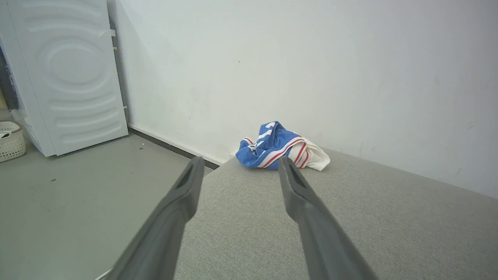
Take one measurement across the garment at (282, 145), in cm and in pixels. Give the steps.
Real size ≈ 19.0 cm
Edge pixels: (240, 144), (317, 146)
Size in the image = √((317 − 240)² + (146 − 144)²) = 77 px
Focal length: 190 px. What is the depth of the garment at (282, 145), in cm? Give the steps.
Distance = focal length × real size ÷ size in the image = 190 × 19.0 ÷ 77 = 46.9 cm
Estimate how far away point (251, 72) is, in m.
0.792
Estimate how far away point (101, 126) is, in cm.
126.2
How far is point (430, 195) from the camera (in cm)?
36.7
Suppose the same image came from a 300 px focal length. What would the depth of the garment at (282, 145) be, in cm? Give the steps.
Distance = focal length × real size ÷ size in the image = 300 × 19.0 ÷ 77 = 74.0 cm
